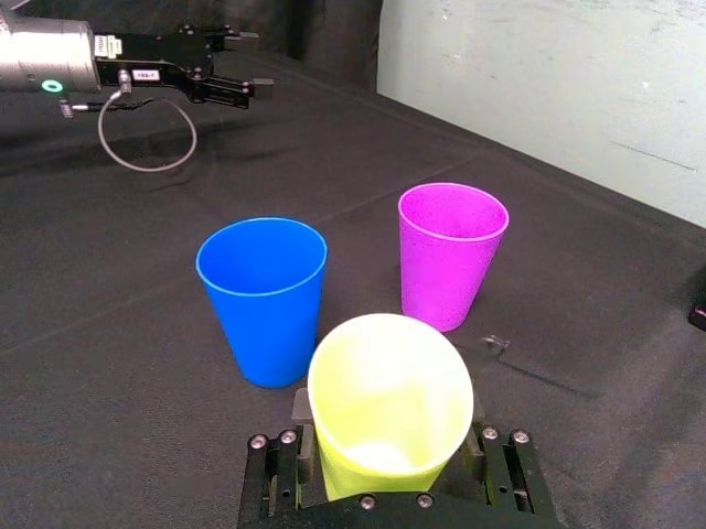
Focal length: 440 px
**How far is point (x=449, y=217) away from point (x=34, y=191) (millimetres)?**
390 millimeters

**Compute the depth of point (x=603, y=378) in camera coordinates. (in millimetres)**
262 millimeters

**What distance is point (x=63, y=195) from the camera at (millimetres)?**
405 millimeters

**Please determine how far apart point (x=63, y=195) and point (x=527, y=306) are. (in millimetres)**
421 millimeters

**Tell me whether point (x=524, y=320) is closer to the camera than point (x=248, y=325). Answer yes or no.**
no

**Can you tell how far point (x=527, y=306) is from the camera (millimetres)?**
309 millimeters

